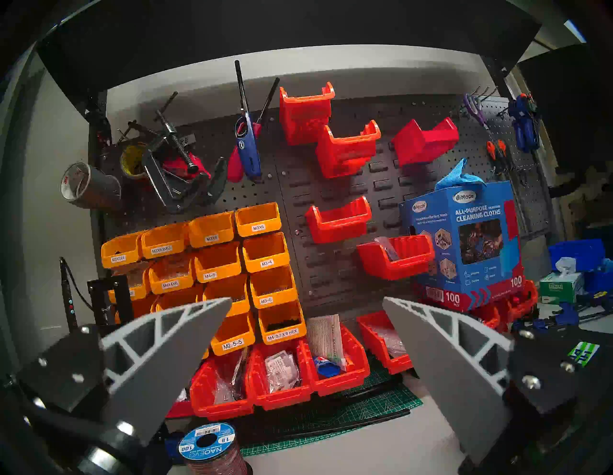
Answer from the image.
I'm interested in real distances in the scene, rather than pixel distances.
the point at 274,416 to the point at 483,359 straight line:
21.2 in.
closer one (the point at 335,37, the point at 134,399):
The point at 134,399.
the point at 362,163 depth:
19.9 in.
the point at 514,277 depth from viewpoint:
16.7 in.
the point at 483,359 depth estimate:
2.3 in.
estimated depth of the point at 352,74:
29.8 in.
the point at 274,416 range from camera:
18.0 in.
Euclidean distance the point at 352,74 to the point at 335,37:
7.5 in.
